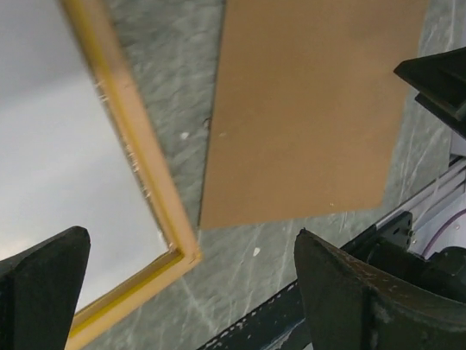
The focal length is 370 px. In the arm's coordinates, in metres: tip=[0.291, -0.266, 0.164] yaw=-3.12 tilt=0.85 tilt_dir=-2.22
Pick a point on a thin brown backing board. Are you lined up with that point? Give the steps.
Thin brown backing board: pixel (318, 39)
Going straight down, the gripper lands at: (74, 171)
Gap right in the image ≈ 0.242 m
Gap up in the image ≈ 0.109 m
Image right, in the arm's axes = (cos(yaw), sin(yaw)) = (cos(-3.12), sin(-3.12)) = (-1.000, -0.022)
Image up, in the arm's axes = (-sin(yaw), cos(yaw)) = (0.022, -1.000)
Move = gap right × image right + gap up × image up = 0.242 × (-1.000, -0.022) + 0.109 × (0.022, -1.000) = (-0.240, -0.114) m
Target = tip + move = (0.291, -0.266) + (-0.240, -0.114) = (0.051, -0.380) m
Distance to move = √((-0.240)² + (-0.114)²) = 0.266 m
Lined up (within 0.02 m)? 0.266 ≥ 0.02, so no
